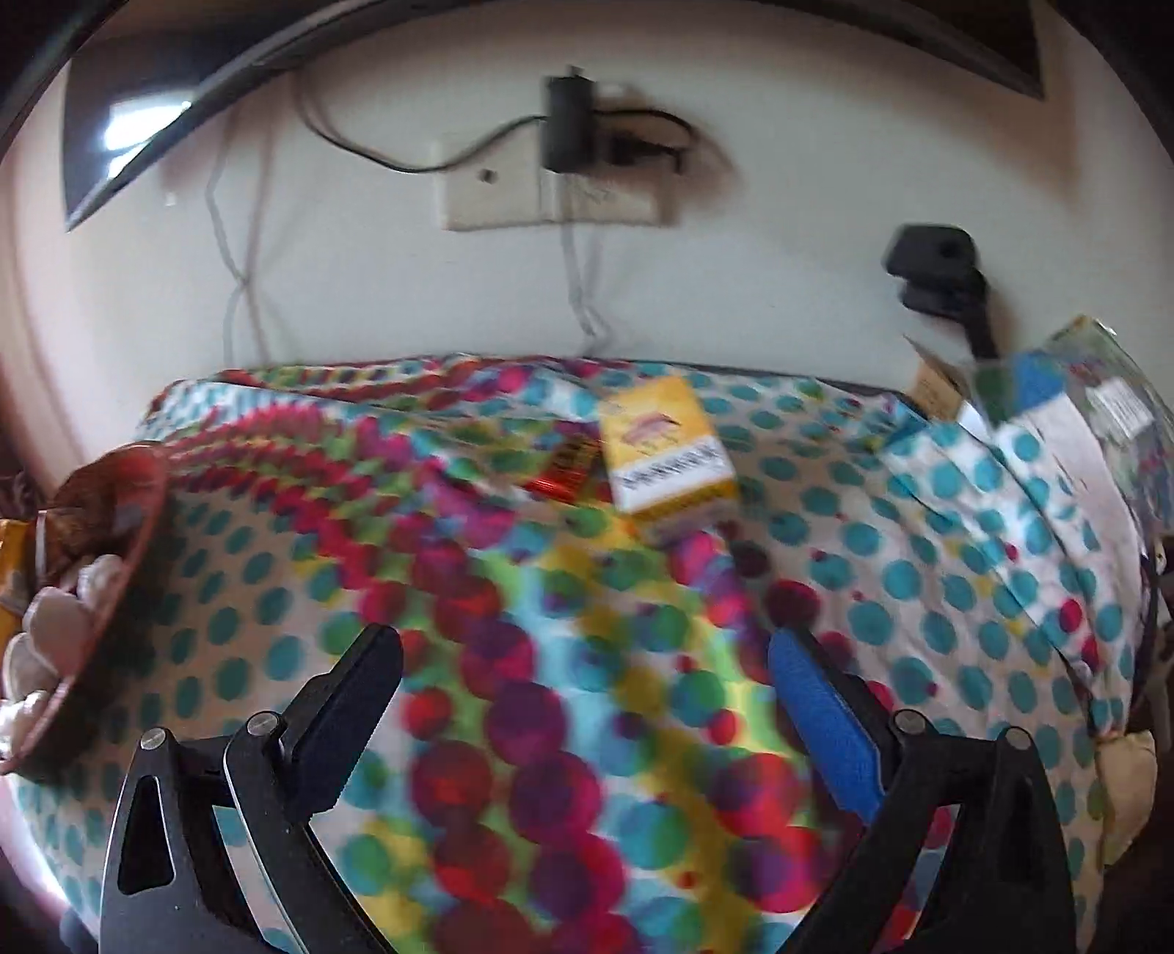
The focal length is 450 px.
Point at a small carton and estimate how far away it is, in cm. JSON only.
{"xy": [670, 472], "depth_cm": 19.6}
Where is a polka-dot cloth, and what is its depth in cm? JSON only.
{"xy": [585, 770], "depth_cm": 13.5}
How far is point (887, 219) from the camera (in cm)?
24.9
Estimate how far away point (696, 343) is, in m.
0.36
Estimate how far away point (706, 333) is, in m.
0.35
